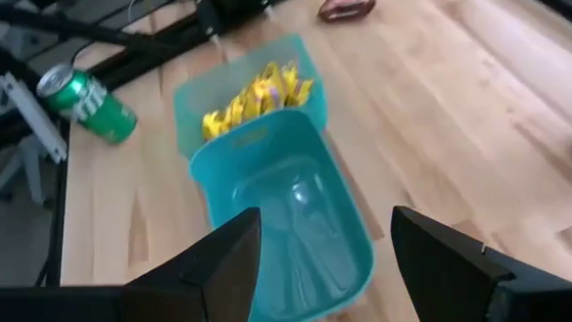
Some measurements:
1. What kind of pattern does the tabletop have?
The tabletop has a light wood grain pattern.
2. Is distance camera to the teal bin located at column 286, row 224 smaller than 160 millimetres? Write 1 for yes and 0 for no.
0
3. Is the distance from the camera to the point at column 371, row 305 smaller than the distance from the camera to the point at column 440, row 51? Write 1 for yes and 0 for no.
1
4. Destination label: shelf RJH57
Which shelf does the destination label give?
The label gives shelf RJH57.
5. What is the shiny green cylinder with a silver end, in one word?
Can
6. Is the point at column 87, row 121 less than 1000 millimetres away from where the picture was taken? Write 1 for yes and 0 for no.
1
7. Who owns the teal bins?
Can't tell from the photo.
